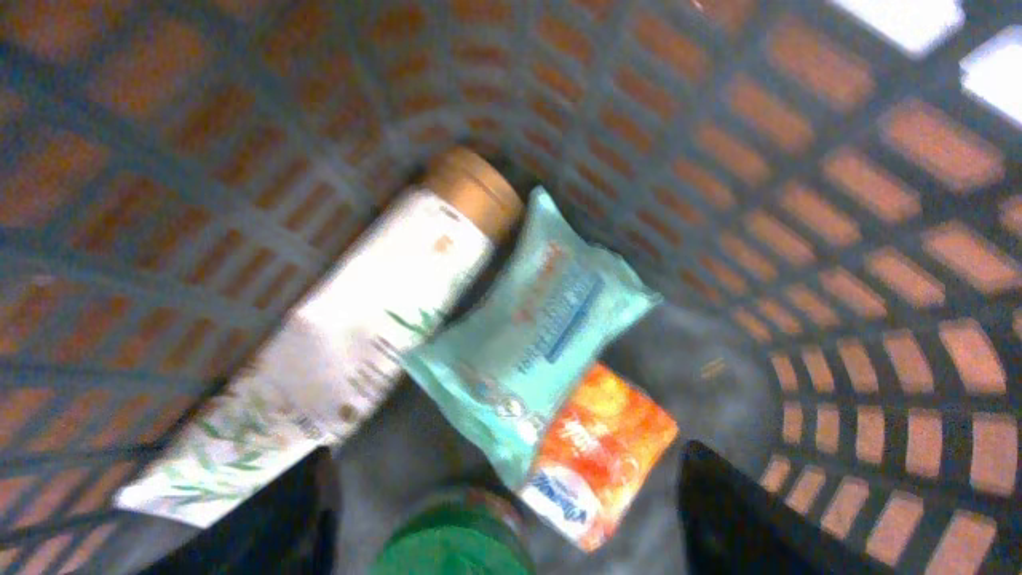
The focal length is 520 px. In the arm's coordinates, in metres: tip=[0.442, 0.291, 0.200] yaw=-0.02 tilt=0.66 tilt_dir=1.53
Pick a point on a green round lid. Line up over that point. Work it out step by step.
Green round lid: at (455, 542)
Spot straight below the gripper: (505, 426)
Gap right in the image ≈ -0.017 m
Gap up in the image ≈ -0.035 m
Image right, in the arm's axes = (cos(yaw), sin(yaw)) = (cos(-0.02), sin(-0.02)) = (1.000, -0.020)
Image up, in the arm's axes = (-sin(yaw), cos(yaw)) = (0.020, 1.000)
Move = gap right × image right + gap up × image up = -0.017 × (1.000, -0.020) + (-0.035) × (0.020, 1.000) = (-0.018, -0.035) m
New position = tip + move = (0.442, 0.291) + (-0.018, -0.035) = (0.424, 0.256) m
Length of the move = √((-0.018)² + (-0.035)²) = 0.039 m
Already lined up (within 0.02 m)? 0.039 ≥ 0.02, so no
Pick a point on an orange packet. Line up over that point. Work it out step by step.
Orange packet: at (612, 432)
Spot straight below the gripper: (505, 426)
Gap right in the image ≈ 0.050 m
Gap up in the image ≈ -0.003 m
Image right, in the arm's axes = (cos(yaw), sin(yaw)) = (cos(-0.02), sin(-0.02)) = (1.000, -0.020)
Image up, in the arm's axes = (-sin(yaw), cos(yaw)) = (0.020, 1.000)
Move = gap right × image right + gap up × image up = 0.050 × (1.000, -0.020) + (-0.003) × (0.020, 1.000) = (0.050, -0.004) m
New position = tip + move = (0.442, 0.291) + (0.050, -0.004) = (0.492, 0.287) m
Length of the move = √(0.050² + (-0.004)²) = 0.050 m
Already lined up (within 0.02 m)? 0.050 ≥ 0.02, so no
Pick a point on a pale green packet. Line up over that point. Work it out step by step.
Pale green packet: at (499, 369)
Spot straight below the gripper: (505, 426)
Gap right in the image ≈ -0.003 m
Gap up in the image ≈ 0.025 m
Image right, in the arm's axes = (cos(yaw), sin(yaw)) = (cos(-0.02), sin(-0.02)) = (1.000, -0.020)
Image up, in the arm's axes = (-sin(yaw), cos(yaw)) = (0.020, 1.000)
Move = gap right × image right + gap up × image up = -0.003 × (1.000, -0.020) + 0.025 × (0.020, 1.000) = (-0.003, 0.025) m
New position = tip + move = (0.442, 0.291) + (-0.003, 0.025) = (0.439, 0.316) m
Length of the move = √((-0.003)² + 0.025²) = 0.025 m
Already lined up (within 0.02 m)? 0.025 ≥ 0.02, so no
